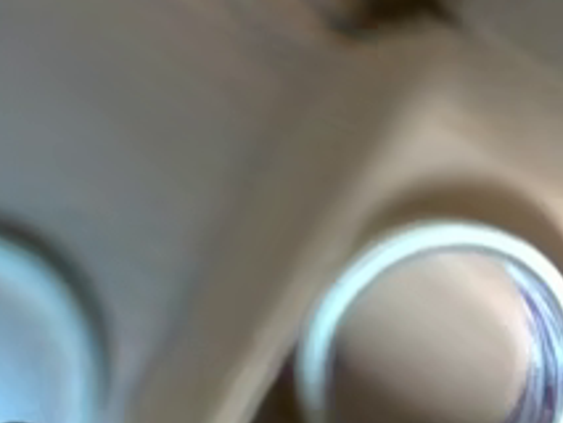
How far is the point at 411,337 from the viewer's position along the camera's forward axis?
0.288 m

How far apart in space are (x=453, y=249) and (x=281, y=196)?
0.062 metres

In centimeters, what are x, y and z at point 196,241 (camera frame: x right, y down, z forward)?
(-2.7, 0.9, 27.2)

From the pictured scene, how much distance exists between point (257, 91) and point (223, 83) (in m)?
0.011

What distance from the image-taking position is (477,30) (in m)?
0.182

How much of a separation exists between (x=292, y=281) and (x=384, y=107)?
0.046 meters

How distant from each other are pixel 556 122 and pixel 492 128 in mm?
47

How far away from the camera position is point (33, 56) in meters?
0.254

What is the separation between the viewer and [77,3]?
0.254m

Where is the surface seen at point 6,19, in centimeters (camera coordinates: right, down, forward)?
(-8.3, -5.8, 25.1)

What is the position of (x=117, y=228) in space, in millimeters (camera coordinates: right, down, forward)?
(-52, 5, 266)

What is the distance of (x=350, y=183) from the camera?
19.5 cm

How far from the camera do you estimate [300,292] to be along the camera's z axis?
0.608ft

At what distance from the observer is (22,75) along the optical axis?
0.254 m

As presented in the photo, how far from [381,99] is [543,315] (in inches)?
4.57

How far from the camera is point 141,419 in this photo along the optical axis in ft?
0.883

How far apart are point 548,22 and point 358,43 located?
89 millimetres

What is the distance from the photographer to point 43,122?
257 millimetres
